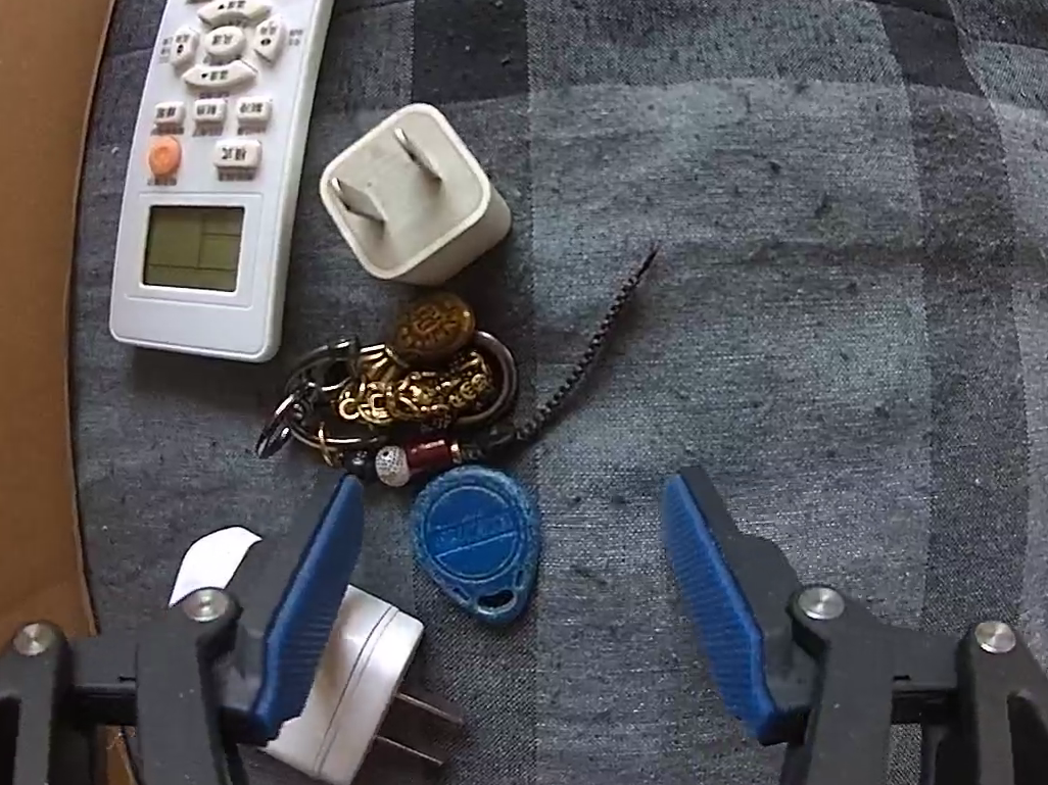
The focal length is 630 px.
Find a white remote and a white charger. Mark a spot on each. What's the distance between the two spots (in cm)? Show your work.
White remote: pixel (211, 183), depth ≈ 12.6 cm
White charger: pixel (411, 197), depth ≈ 11.1 cm
Offset across the image ≈ 5.0 cm
Depth offset = 12.6 − 11.1 = 1.5 cm
Straight-line distance = √(offset across the image² + depth offset²) = √(5.0² + 1.5²) = 5.2 cm
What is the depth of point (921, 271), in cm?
11.8
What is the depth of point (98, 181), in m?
0.141
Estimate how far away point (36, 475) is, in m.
0.114
